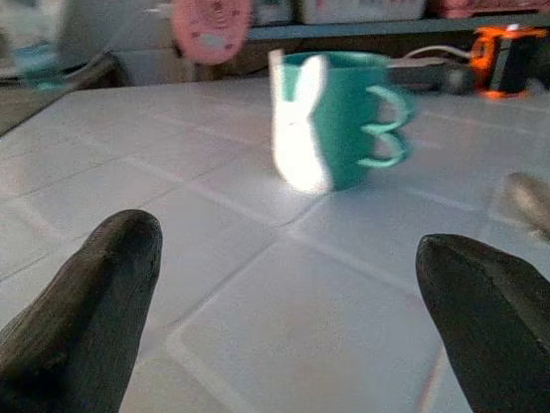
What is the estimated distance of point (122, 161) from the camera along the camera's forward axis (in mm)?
393

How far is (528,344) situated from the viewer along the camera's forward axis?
0.207 ft

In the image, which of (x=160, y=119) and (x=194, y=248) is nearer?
(x=194, y=248)

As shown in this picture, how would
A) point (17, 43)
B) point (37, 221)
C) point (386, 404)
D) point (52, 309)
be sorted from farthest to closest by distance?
point (17, 43)
point (37, 221)
point (386, 404)
point (52, 309)

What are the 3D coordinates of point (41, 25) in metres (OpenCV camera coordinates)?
(-0.398, -0.309, 0.669)

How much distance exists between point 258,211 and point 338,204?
61mm

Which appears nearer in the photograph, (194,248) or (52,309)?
(52,309)

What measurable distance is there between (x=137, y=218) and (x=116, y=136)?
1.342 feet

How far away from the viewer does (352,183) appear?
11.83 inches

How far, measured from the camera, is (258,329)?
0.194 meters

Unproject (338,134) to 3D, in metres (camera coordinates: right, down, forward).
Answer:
(0.043, -0.048, 0.271)

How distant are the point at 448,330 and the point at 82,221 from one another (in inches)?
10.71

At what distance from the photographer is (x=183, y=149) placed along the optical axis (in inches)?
16.29

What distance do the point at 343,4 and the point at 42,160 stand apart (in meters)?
0.548

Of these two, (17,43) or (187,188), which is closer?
(187,188)

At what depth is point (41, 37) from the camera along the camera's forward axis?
678 mm

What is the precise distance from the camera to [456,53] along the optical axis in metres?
0.643

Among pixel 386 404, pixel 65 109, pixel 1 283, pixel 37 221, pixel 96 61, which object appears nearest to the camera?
pixel 386 404

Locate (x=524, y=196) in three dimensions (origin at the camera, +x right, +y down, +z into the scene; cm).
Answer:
(16.8, -0.7, 27.0)

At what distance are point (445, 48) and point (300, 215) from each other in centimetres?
52.3

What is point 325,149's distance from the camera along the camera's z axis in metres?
0.277

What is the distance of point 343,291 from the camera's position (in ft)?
0.721
